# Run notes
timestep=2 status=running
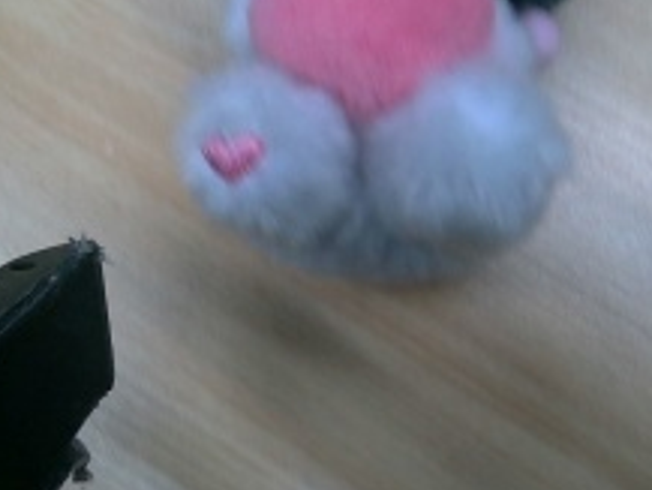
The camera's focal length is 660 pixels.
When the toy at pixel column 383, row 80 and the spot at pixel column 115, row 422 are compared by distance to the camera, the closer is the toy at pixel column 383, row 80.
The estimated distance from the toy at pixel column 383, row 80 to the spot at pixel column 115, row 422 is 0.08 m.
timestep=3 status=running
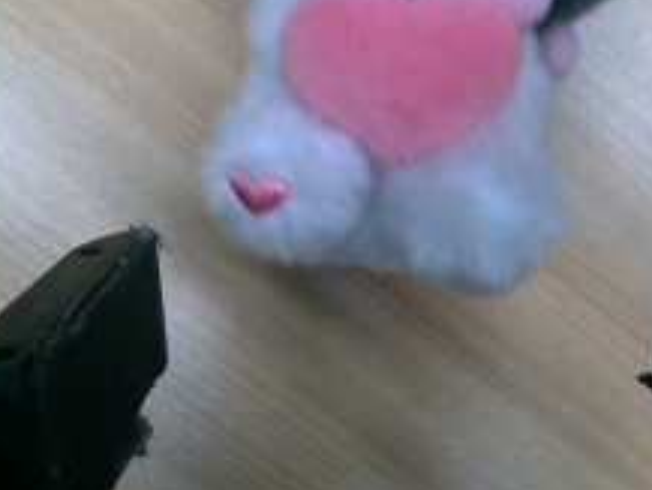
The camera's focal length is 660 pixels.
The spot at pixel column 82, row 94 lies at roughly 0.13 m from the camera.
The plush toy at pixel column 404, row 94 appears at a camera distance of 0.08 m.
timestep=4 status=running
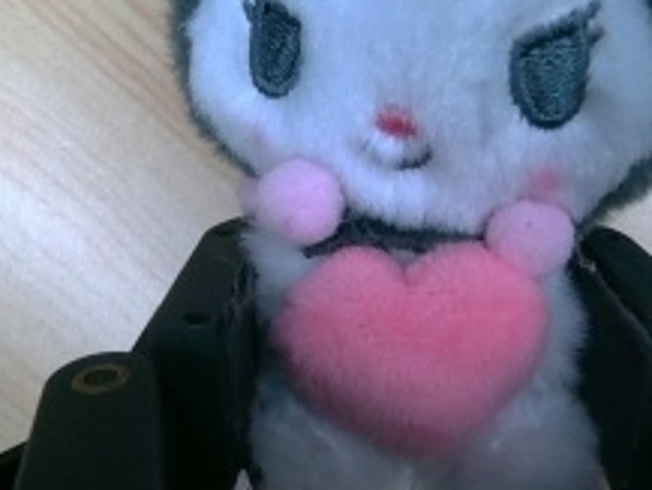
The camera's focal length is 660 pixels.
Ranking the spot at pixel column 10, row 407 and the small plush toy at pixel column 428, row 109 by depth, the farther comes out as the spot at pixel column 10, row 407.
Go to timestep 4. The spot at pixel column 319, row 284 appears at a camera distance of 0.07 m.
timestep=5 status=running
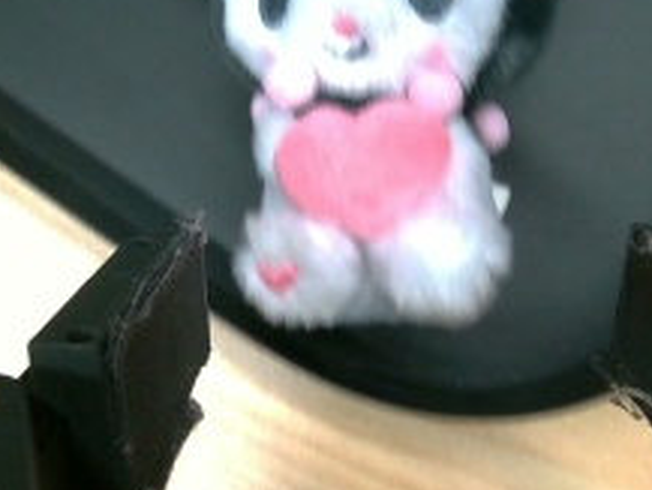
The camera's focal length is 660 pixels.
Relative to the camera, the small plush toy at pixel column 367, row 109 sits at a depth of 0.12 m.
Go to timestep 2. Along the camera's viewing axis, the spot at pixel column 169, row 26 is 0.14 m out.
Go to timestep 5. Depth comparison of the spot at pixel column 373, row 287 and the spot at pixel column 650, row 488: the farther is the spot at pixel column 650, row 488.
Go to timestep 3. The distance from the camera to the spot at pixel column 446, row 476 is 0.14 m.
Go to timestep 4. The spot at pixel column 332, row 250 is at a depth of 0.07 m.
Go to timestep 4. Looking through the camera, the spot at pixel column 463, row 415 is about 0.06 m away.
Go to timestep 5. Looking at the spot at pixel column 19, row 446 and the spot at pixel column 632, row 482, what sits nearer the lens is the spot at pixel column 19, row 446.
